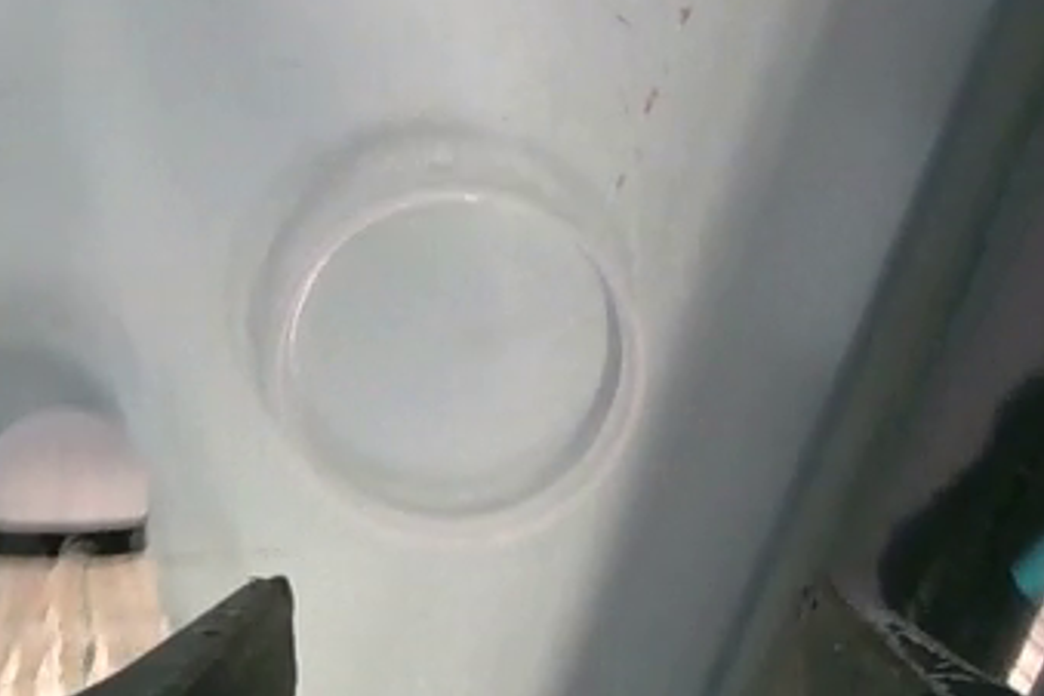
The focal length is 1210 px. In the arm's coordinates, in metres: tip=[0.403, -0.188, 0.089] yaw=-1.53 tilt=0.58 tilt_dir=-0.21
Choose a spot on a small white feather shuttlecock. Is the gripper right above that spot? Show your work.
Small white feather shuttlecock: at (69, 598)
Where the gripper would land: (483, 434)
Error right in the image ≈ -0.070 m
Error up in the image ≈ -0.015 m
Image right, in the arm's axes = (cos(yaw), sin(yaw)) = (cos(-1.53), sin(-1.53)) = (0.041, -0.999)
Image up, in the arm's axes = (-sin(yaw), cos(yaw)) = (0.999, 0.041)
Move = error right × image right + error up × image up = -0.070 × (0.041, -0.999) + (-0.015) × (0.999, 0.041) = (-0.018, 0.069) m
Goal = tip + move = (0.403, -0.188) + (-0.018, 0.069) = (0.385, -0.119) m
Length of the move = √((-0.018)² + 0.069²) = 0.071 m
Lined up (within 0.02 m)? 0.071 ≥ 0.02, so no
